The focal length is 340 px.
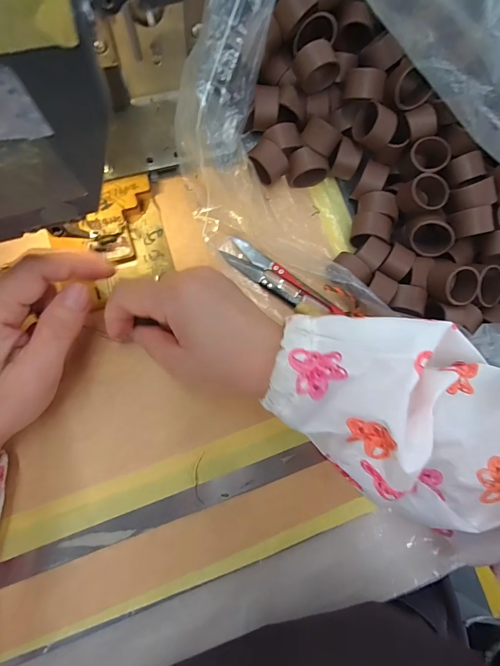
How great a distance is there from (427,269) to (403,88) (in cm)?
13.6

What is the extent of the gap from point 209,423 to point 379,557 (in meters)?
0.156

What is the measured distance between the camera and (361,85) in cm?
24.6

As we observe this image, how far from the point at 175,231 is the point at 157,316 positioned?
0.345ft

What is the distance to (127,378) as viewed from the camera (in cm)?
23.6

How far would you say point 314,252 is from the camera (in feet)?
0.880

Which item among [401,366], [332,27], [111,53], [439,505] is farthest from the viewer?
[332,27]

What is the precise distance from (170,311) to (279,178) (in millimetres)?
164

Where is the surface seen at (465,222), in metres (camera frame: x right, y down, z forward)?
(0.151, -0.077, 0.238)

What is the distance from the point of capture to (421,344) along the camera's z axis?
0.168 metres

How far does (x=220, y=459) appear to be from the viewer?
0.234 meters

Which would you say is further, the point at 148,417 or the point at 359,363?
the point at 148,417

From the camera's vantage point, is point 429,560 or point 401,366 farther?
point 429,560

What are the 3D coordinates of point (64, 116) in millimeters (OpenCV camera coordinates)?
(-50, -58, 92)

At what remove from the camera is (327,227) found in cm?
27.4

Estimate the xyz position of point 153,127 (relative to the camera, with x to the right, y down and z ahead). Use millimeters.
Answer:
(-71, -150, 249)

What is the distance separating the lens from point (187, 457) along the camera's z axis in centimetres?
23.2

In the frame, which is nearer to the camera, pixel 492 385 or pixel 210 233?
pixel 492 385

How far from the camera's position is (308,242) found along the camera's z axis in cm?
26.9

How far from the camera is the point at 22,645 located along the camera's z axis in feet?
0.665

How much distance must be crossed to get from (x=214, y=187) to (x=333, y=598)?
0.305 meters

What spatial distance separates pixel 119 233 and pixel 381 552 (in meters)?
0.296

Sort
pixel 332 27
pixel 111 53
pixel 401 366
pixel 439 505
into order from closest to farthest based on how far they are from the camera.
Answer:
pixel 401 366
pixel 439 505
pixel 111 53
pixel 332 27
